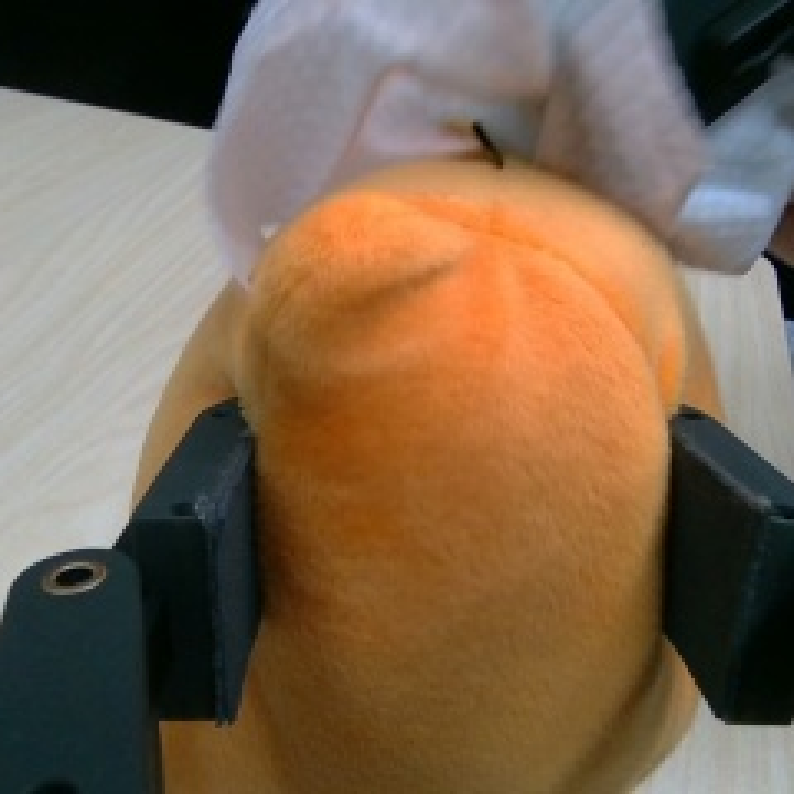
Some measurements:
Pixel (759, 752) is 0.0 centimetres above the table.
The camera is 18.7 centimetres above the table.
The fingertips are 11.0 centimetres off the table.
